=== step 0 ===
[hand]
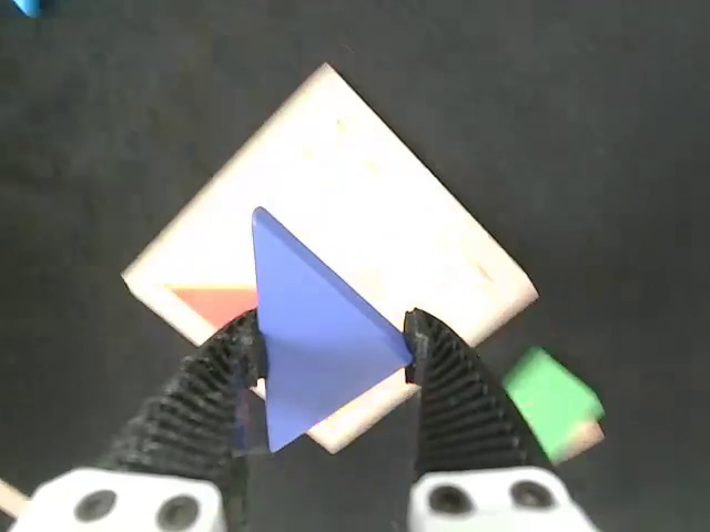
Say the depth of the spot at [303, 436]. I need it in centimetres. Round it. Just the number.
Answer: 24
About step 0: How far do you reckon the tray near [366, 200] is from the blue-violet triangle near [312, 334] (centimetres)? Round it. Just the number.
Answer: 10
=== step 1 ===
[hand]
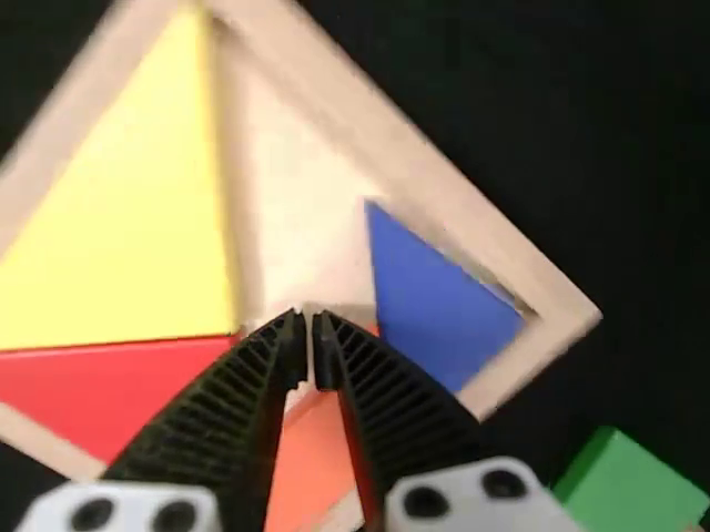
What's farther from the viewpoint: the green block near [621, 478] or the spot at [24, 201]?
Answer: green block near [621, 478]
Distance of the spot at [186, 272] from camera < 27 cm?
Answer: yes
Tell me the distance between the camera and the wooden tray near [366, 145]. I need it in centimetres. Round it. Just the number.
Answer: 11
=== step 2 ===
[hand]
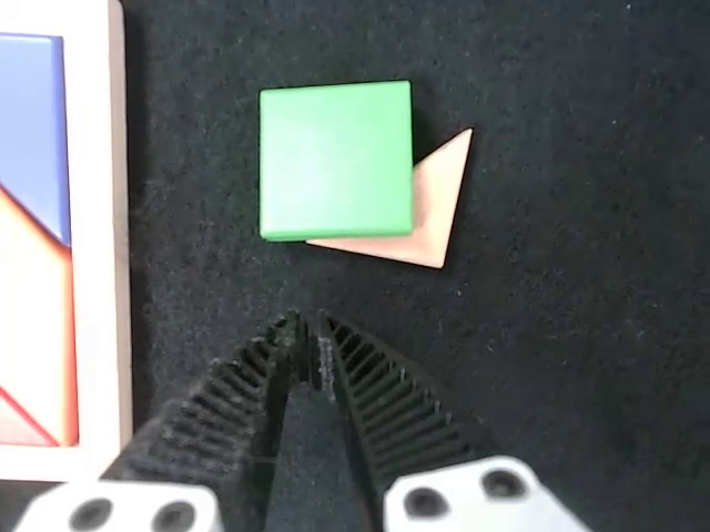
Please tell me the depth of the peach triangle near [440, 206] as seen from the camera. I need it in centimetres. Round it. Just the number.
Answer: 12
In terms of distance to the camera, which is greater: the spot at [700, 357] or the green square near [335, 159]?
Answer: spot at [700, 357]
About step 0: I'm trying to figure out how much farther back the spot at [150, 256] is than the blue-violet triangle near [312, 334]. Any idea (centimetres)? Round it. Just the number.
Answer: 9
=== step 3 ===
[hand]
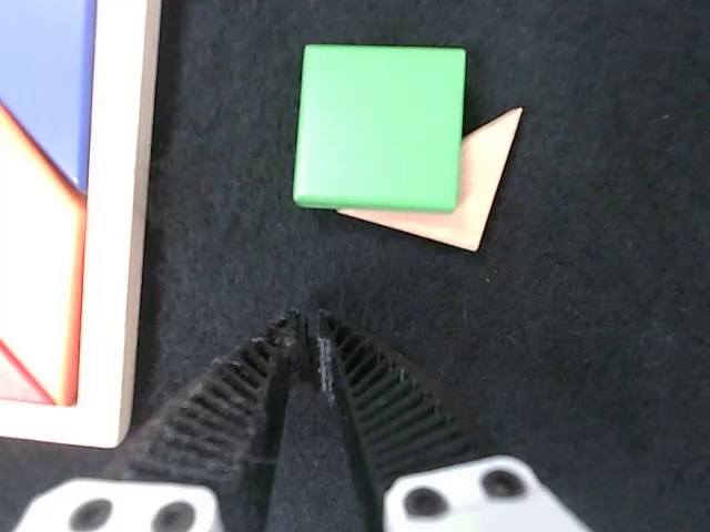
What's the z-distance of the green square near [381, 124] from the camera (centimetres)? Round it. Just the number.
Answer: 11
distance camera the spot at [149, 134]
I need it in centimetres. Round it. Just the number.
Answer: 12
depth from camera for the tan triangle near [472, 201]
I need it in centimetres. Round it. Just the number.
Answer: 12
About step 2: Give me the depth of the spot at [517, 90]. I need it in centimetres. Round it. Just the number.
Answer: 13
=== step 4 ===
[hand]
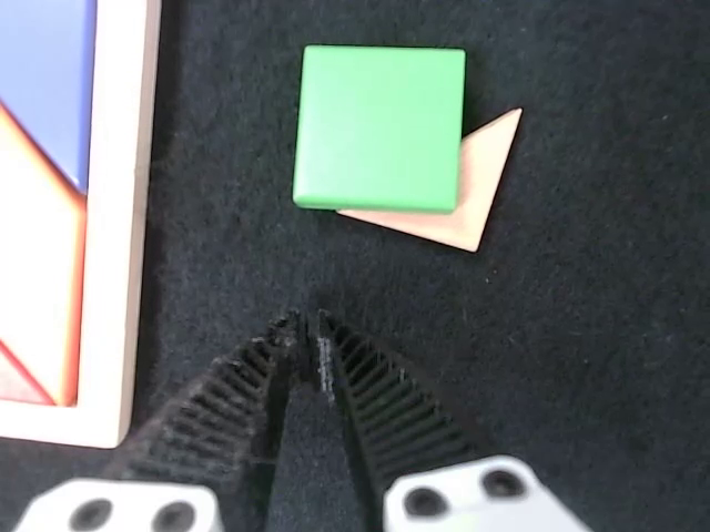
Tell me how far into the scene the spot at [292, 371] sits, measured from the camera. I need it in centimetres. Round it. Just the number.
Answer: 12
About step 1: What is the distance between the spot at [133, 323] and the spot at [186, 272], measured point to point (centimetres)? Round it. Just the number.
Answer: 2
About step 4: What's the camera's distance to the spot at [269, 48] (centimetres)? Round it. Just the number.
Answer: 12
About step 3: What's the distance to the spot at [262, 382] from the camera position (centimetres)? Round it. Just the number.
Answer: 10
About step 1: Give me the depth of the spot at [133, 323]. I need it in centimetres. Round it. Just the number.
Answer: 12
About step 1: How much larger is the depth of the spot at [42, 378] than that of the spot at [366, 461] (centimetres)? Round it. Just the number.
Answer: 3
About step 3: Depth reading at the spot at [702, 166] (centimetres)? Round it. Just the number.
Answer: 13
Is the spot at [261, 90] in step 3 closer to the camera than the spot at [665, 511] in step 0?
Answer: yes
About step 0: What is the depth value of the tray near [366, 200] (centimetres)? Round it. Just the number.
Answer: 20
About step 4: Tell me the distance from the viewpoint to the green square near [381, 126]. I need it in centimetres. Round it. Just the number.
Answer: 11
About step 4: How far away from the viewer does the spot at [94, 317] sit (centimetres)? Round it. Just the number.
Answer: 12
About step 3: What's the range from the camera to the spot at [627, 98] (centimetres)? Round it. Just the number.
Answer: 12
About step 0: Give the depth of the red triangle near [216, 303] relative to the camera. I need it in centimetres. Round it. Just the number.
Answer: 21
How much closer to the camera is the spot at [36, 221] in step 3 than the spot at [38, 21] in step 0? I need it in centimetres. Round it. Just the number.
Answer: 6
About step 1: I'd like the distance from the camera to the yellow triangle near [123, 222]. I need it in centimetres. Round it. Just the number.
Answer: 11
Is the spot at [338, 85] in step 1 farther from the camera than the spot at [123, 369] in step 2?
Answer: no
